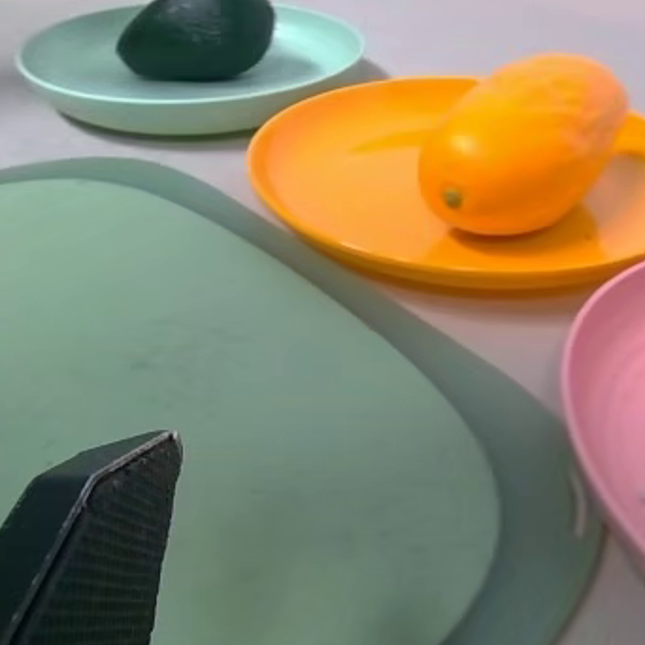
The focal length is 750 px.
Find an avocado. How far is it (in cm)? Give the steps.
Pixel: (206, 31)
Edges: (127, 26), (272, 26)
Size in pixels = 272 − 127 = 145 px
True size ≈ 8.0 cm
Distance from the camera = focal length × true size ÷ size in pixels = 750 × 8.0 ÷ 145 = 41.4 cm
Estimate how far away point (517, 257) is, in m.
0.272
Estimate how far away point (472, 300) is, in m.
0.256
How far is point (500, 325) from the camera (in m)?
0.247
